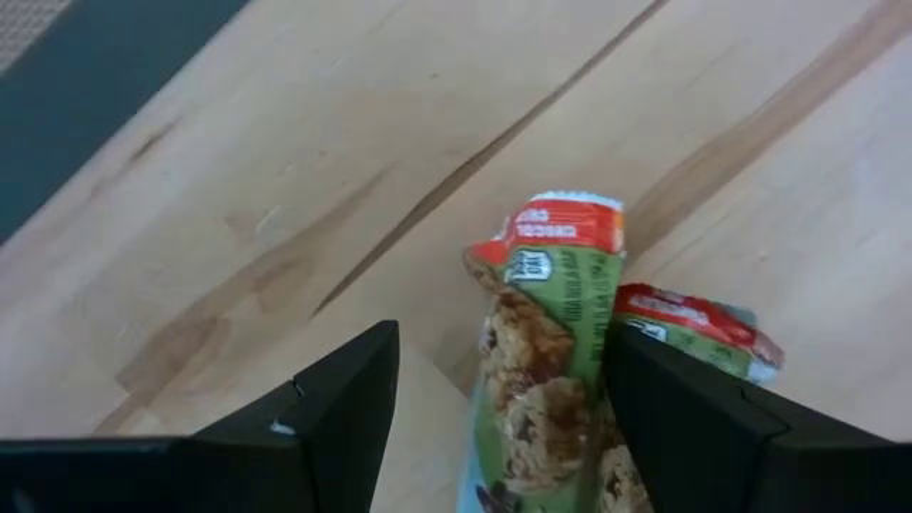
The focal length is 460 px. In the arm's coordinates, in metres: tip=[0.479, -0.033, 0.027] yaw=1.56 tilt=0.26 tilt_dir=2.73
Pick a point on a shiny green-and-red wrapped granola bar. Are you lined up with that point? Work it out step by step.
Shiny green-and-red wrapped granola bar: at (549, 362)
Where the gripper would land: (502, 341)
Gap right in the picture ≈ 0.006 m
Gap up in the picture ≈ 0.000 m
Picture right, in the arm's axes = (cos(yaw), sin(yaw)) = (cos(1.56), sin(1.56)) = (0.011, 1.000)
Picture up, in the arm's axes = (-sin(yaw), cos(yaw)) = (-1.000, 0.011)
Move = gap right · picture right + gap up · picture up = 0.006 · (0.011, 1.000) + 0.000 · (-1.000, 0.011) = (0.000, 0.006) m
Target = tip + move = (0.479, -0.033) + (0.000, 0.006) = (0.479, -0.027) m
Distance to move = √(0.000² + 0.006²) = 0.006 m
Lined up (within 0.02 m)? 0.006 < 0.02, so yes
